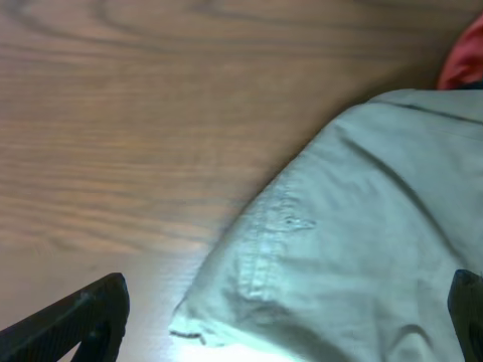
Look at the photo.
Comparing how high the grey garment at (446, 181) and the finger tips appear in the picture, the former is higher.
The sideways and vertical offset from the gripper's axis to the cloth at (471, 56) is 16 centimetres to the right and 5 centimetres up.
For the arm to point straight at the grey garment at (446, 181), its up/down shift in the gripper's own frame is 3 centimetres down.
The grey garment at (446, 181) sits 20 centimetres from the gripper's fingertips.
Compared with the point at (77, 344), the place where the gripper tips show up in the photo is higher.
